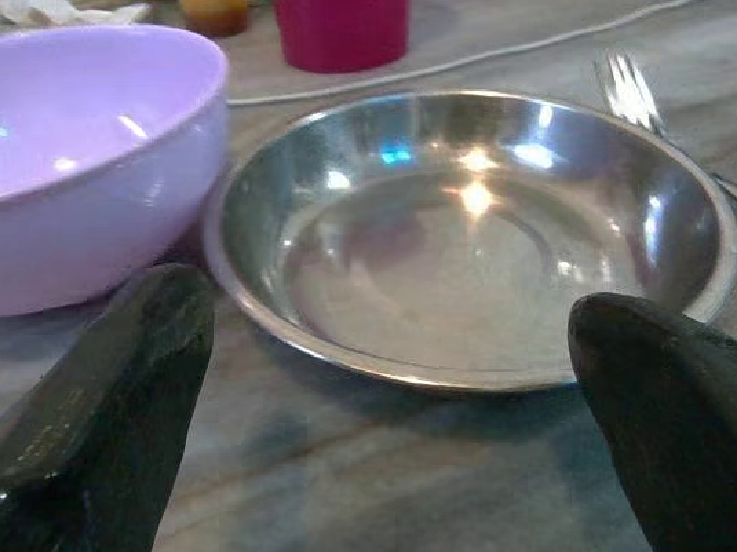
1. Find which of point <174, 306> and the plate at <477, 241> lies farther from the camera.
The more distant is the plate at <477, 241>.
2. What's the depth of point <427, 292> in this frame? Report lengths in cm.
Somewhere near 18.6 centimeters.
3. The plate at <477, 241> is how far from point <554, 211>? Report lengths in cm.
About 3.2 centimeters.
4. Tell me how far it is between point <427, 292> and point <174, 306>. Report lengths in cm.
I get 11.3 centimeters.
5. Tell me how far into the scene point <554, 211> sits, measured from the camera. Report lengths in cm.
About 20.9 centimeters.
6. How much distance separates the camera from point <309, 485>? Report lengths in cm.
Somewhere near 13.5 centimeters.
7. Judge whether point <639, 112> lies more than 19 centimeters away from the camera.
Yes
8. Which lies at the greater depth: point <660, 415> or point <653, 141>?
It's point <653, 141>.
